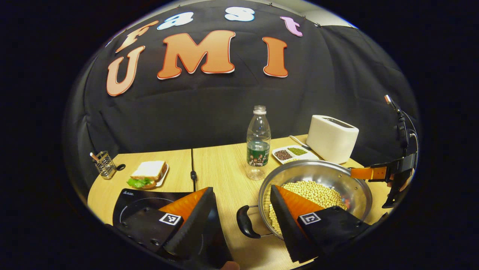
<question>Which of these is closer to the viewer: the white toaster located at (331, 138) or the plate located at (161, 180)?</question>
<answer>The plate</answer>
<question>Which of these is closer to the viewer: the steel pot located at (318, 171) or the spot at pixel (321, 123)?</question>
<answer>The steel pot located at (318, 171)</answer>
<question>Which of these is closer to the viewer: the spot at pixel (207, 123) or the spot at pixel (229, 222)?</question>
<answer>The spot at pixel (229, 222)</answer>
<question>Which of these is closer to the viewer: the spot at pixel (328, 194) or the spot at pixel (288, 158)?</question>
<answer>The spot at pixel (328, 194)</answer>
<question>Which of these is closer to the viewer: the spot at pixel (196, 91) or the spot at pixel (239, 202)?</question>
<answer>The spot at pixel (239, 202)</answer>
<question>How long would a straight line from the white toaster located at (331, 138) to the plate located at (161, 180) be? Report lengths in cm.</question>
<answer>60.7 cm</answer>
<question>What's the as-the-crow-flies distance from the spot at pixel (239, 202) to the steel pot located at (318, 171)? Report lengths in cm.</question>
<answer>23.4 cm</answer>
<question>Estimate how far the spot at pixel (207, 123) lies from the spot at pixel (328, 194) in the physical scene. Report lengths in cm.</question>
<answer>57.7 cm</answer>
